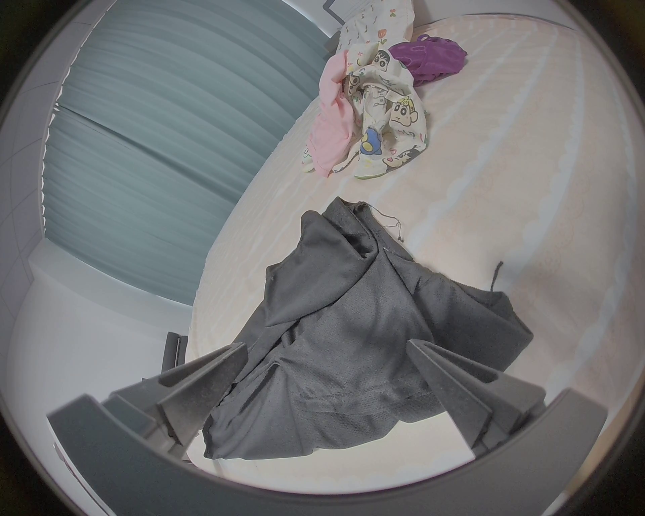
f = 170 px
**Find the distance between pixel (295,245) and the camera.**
29 centimetres

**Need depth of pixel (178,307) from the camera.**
192 centimetres

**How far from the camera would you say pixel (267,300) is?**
24 centimetres

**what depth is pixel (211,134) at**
105 centimetres

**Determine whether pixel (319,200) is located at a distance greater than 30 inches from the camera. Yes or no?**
no

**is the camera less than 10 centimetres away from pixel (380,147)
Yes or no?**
no

